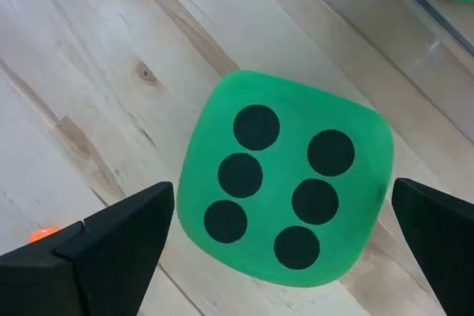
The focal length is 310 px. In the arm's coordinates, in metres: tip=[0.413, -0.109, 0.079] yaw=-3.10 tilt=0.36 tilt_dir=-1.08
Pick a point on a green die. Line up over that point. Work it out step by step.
Green die: at (282, 181)
Spot straight below the gripper: (290, 196)
Error right in the image ≈ -0.003 m
Error up in the image ≈ 0.006 m
Image right, in the arm's axes = (cos(yaw), sin(yaw)) = (cos(-3.10), sin(-3.10)) = (-0.999, -0.042)
Image up, in the arm's axes = (-sin(yaw), cos(yaw)) = (0.042, -0.999)
Move = error right · image right + error up · image up = -0.003 · (-0.999, -0.042) + 0.006 · (0.042, -0.999) = (0.003, -0.006) m
New position = tip + move = (0.413, -0.109) + (0.003, -0.006) = (0.416, -0.115) m
Length of the move = √(0.003² + (-0.006)²) = 0.007 m
Lined up before moving (within 0.02 m)? 0.007 < 0.02, so yes
